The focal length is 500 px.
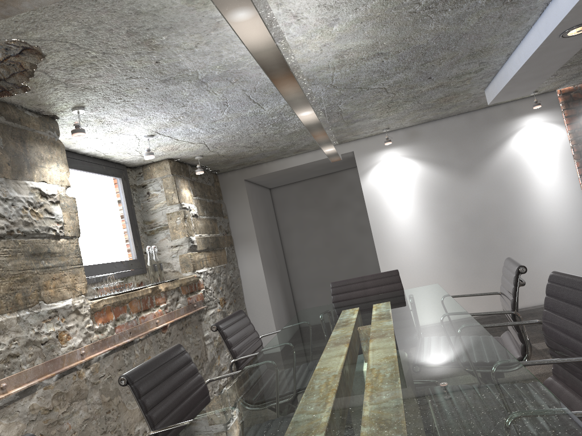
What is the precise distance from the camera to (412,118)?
5.11 metres

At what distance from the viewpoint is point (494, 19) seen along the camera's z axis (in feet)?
9.35

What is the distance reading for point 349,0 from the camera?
2.24 meters

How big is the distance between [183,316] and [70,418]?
1.46 m

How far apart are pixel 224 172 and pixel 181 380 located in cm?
411

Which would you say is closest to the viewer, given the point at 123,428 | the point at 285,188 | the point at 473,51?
the point at 123,428

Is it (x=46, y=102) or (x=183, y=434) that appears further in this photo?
(x=46, y=102)

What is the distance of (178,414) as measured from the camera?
180 centimetres

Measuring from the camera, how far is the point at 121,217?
4.22 m

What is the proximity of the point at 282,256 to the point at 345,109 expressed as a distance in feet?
10.6

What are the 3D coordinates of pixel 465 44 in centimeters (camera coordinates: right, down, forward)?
(110, -110, 318)

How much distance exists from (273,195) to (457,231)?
2728 millimetres

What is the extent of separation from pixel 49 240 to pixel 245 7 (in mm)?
2048

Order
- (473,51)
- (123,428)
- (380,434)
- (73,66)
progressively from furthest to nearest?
1. (473,51)
2. (123,428)
3. (73,66)
4. (380,434)

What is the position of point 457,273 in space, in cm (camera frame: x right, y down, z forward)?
(178, 59, 538)

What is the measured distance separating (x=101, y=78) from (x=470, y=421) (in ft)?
7.44

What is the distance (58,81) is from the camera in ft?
7.98

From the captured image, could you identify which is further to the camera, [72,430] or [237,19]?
[72,430]

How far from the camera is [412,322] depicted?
2.14 m

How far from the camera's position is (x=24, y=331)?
231cm

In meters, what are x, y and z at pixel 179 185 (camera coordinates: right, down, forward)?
(-1.01, -0.30, 4.60)

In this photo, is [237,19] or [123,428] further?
[123,428]

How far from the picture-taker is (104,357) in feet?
9.34
